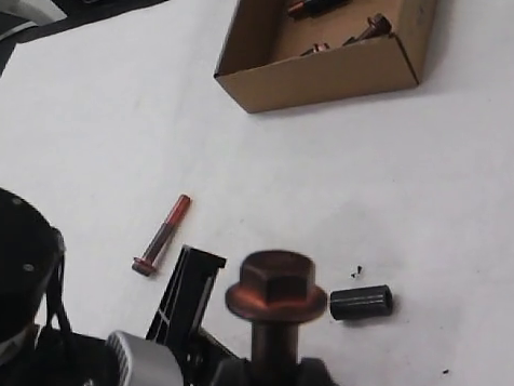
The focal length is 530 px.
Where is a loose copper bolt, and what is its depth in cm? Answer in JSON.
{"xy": [161, 235], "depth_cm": 41.4}
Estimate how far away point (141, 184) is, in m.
0.468
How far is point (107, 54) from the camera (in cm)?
59.4
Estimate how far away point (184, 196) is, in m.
0.425
